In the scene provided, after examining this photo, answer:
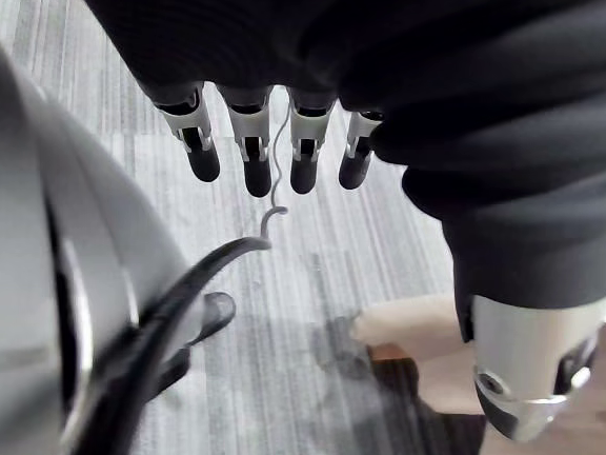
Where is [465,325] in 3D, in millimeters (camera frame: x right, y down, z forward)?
(50, 30, 95)

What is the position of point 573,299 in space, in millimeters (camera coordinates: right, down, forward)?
(58, 15, 65)

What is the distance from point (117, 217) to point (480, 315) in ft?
0.379

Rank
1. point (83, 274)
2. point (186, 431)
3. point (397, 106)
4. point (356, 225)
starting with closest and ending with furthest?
point (397, 106)
point (83, 274)
point (186, 431)
point (356, 225)

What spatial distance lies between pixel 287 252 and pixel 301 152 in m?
0.485

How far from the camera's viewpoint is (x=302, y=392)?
1.853 ft

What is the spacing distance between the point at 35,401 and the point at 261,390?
1.751ft

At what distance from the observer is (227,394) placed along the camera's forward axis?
54.0cm

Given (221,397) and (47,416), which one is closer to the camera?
(47,416)

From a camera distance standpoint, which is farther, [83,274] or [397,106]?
[83,274]

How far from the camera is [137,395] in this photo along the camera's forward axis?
7.7 centimetres

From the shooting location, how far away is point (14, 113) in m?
0.089

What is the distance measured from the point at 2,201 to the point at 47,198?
1.1 centimetres

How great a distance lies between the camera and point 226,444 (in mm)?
515

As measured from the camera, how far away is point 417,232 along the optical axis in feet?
2.403

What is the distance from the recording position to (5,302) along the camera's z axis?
74mm

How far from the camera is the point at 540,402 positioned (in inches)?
3.87

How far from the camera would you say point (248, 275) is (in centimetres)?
61.6

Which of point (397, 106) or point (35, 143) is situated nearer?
point (397, 106)

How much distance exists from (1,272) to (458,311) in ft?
0.385

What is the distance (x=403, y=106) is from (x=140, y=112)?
0.716 meters

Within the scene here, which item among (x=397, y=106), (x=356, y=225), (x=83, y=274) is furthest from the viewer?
(x=356, y=225)

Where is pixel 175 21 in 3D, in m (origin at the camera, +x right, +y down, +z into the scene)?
(-0.027, -0.044, 0.070)
